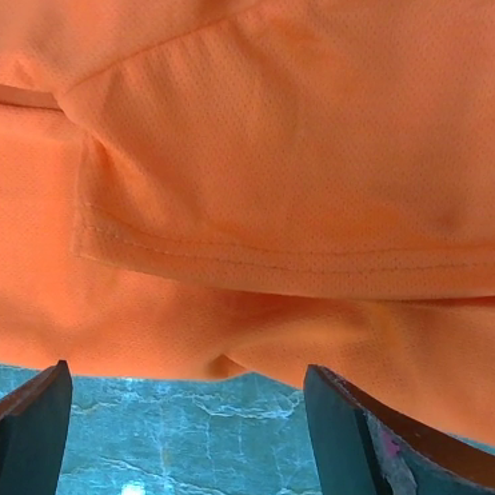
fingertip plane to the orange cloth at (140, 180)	4.2cm
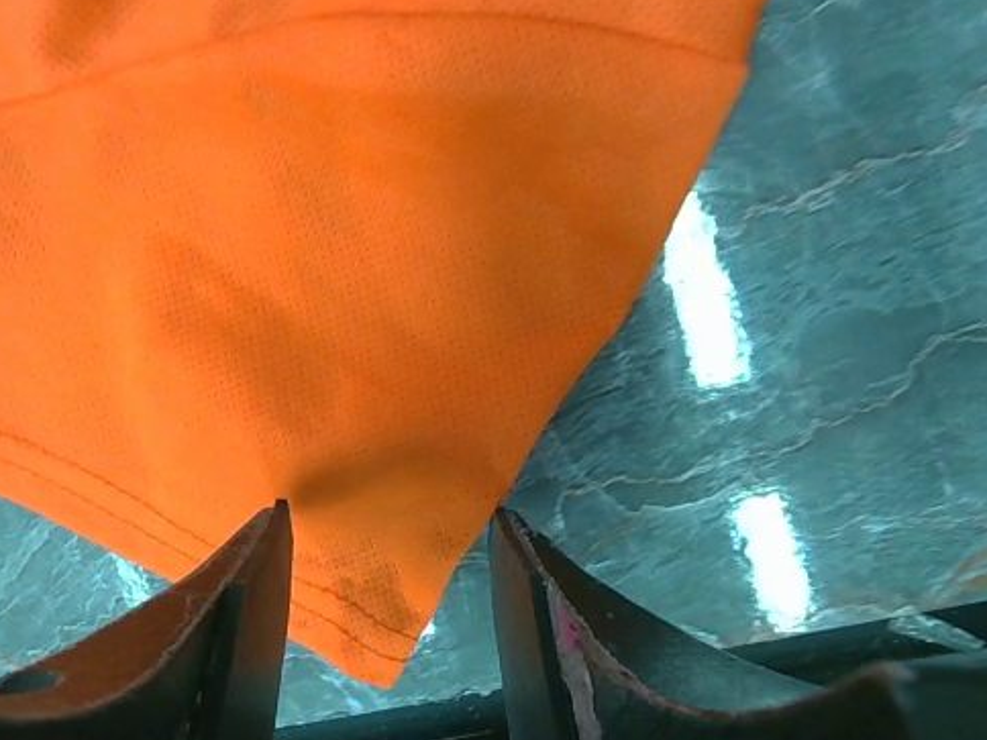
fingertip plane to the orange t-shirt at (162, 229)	4.5cm
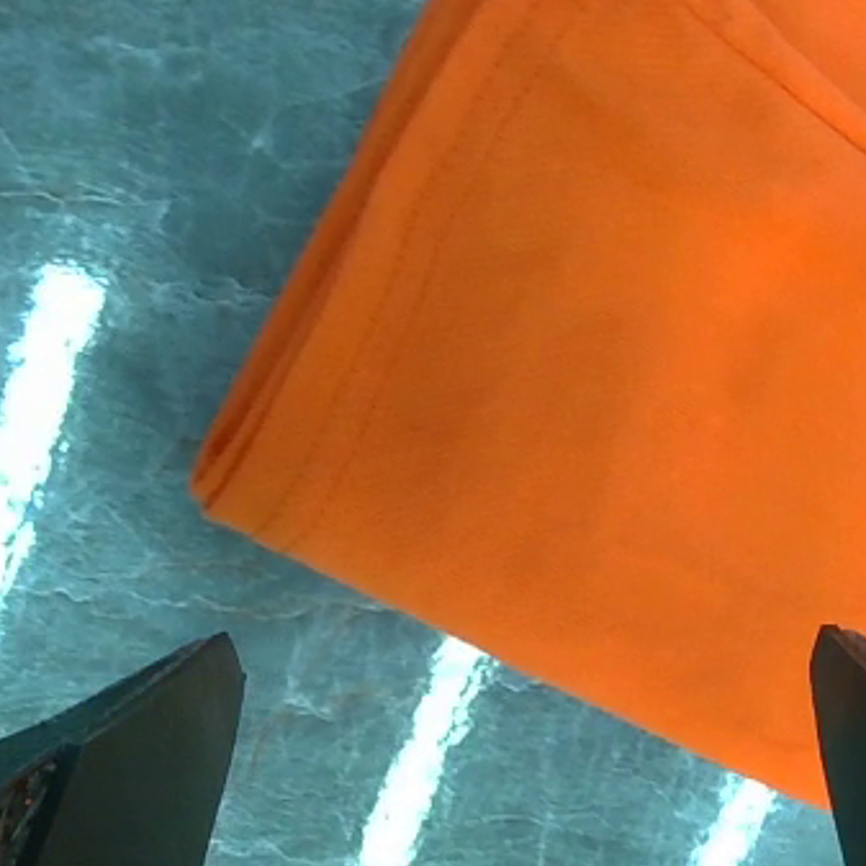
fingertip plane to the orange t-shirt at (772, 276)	9.1cm
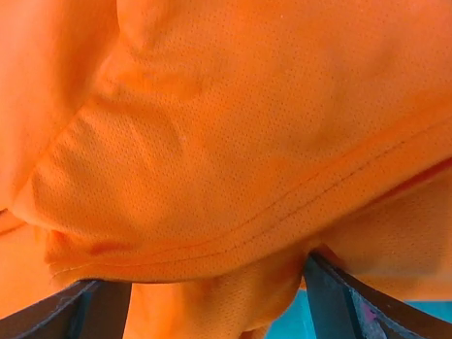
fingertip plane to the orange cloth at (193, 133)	2.2cm
